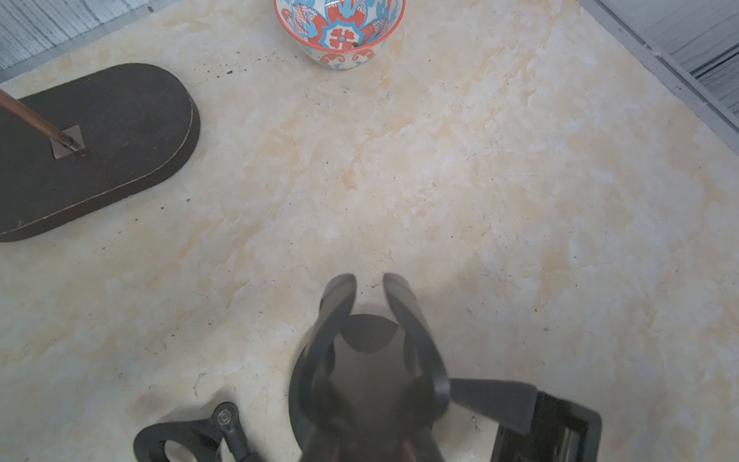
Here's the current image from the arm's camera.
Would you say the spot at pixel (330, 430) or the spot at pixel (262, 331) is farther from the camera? The spot at pixel (262, 331)
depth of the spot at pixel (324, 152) 30.7 cm
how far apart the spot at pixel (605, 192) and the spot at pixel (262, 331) 33.7 cm
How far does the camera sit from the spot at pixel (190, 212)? 28.3 cm
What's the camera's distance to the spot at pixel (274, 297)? 26.7 cm
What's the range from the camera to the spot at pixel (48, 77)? 31.3 cm
